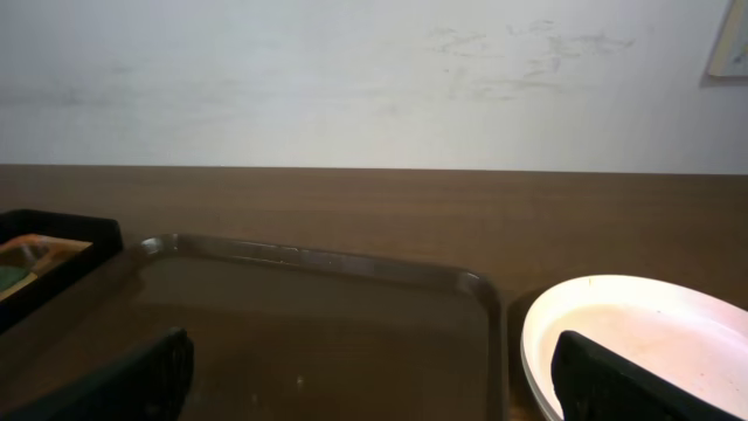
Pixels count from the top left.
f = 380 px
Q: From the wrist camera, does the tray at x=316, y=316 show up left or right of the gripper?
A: Left.
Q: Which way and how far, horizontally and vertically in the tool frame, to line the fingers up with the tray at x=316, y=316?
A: Left: 5.1 cm, then down: 16.3 cm.
